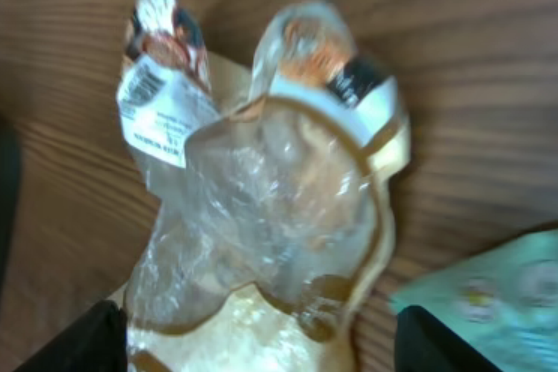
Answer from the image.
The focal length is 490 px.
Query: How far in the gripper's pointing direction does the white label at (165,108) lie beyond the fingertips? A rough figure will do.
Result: 10 cm from the fingertips.
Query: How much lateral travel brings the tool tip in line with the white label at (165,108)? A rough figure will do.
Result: About 4 cm to the left, I think.
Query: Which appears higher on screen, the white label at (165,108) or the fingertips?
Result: In the picture, the white label at (165,108) appears higher than the fingertips.
